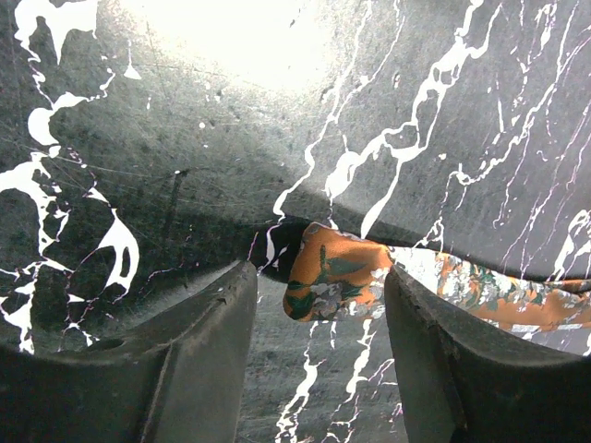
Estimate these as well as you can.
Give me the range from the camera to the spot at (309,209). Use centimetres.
16.5 cm.
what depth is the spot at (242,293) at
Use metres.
0.123 m.
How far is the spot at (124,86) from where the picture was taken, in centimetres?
12.0 cm.
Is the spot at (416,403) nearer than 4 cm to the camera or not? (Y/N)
N.
